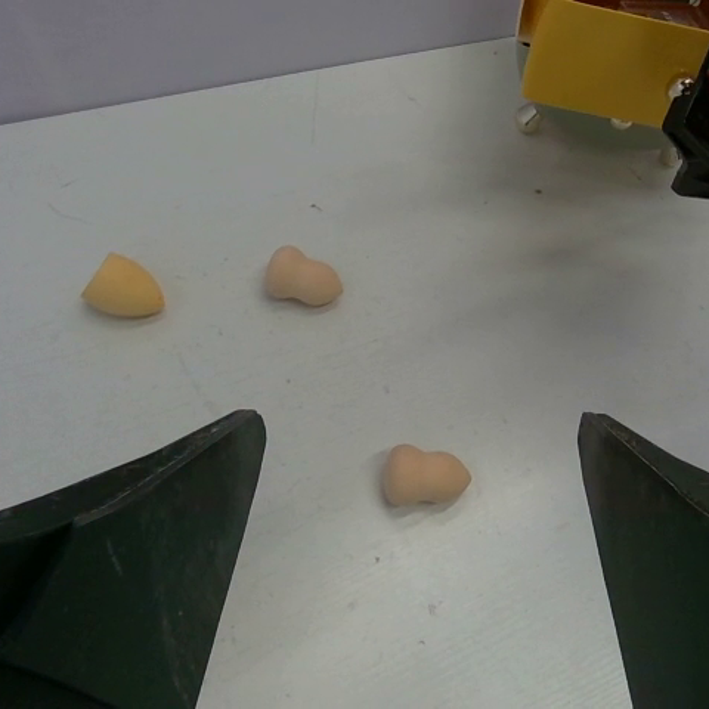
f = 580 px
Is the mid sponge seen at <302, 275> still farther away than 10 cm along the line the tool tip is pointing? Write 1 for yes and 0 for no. 1
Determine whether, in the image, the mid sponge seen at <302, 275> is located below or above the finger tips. above
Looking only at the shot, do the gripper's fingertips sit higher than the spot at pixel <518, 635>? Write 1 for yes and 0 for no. 1
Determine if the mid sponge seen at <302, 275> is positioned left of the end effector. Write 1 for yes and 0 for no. 1
